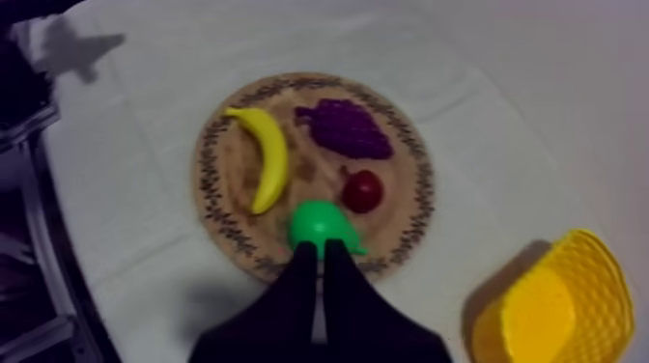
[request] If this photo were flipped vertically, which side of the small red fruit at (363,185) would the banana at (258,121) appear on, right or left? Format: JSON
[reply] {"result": "left"}
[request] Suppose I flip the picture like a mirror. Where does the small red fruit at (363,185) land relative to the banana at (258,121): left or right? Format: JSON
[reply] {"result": "left"}
